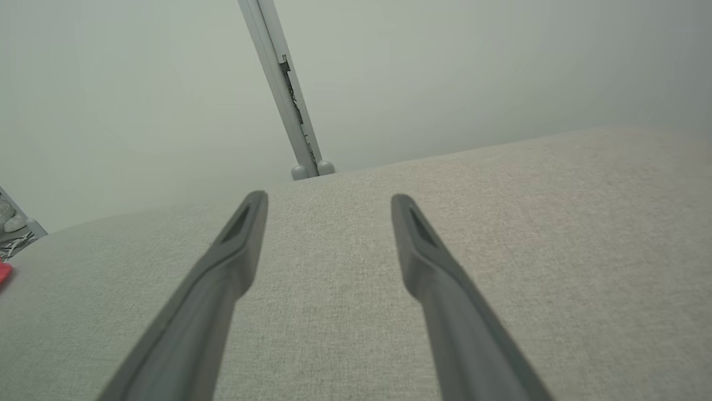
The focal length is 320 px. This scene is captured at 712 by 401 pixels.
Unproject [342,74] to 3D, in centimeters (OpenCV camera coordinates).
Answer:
(-3.1, -26.8, 65.8)

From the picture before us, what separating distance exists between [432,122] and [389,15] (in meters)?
0.237

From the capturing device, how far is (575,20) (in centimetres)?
57.4

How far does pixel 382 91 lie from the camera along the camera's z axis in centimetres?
67.3

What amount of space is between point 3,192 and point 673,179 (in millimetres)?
1580

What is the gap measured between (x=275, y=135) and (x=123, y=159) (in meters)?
0.449

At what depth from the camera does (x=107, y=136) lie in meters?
0.774

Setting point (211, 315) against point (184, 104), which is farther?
point (184, 104)

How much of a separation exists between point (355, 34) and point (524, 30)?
0.316 meters

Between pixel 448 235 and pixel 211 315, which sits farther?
pixel 448 235

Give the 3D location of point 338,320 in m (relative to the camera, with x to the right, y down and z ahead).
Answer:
(-0.014, 0.093, 0.249)

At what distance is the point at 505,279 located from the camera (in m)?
0.250

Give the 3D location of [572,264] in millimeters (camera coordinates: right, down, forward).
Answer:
(163, 48, 250)

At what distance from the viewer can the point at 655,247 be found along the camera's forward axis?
246 millimetres

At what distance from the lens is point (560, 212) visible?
0.977ft

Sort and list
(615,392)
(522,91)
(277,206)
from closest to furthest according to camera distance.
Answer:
1. (615,392)
2. (277,206)
3. (522,91)

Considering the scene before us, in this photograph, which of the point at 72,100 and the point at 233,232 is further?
the point at 72,100

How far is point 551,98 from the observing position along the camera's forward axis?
0.656 metres

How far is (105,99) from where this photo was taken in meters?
0.714

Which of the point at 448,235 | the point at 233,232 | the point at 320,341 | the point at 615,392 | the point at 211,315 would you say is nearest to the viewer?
the point at 211,315

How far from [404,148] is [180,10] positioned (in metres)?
0.561

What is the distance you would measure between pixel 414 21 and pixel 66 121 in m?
0.899

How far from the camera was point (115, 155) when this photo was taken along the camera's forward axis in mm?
807
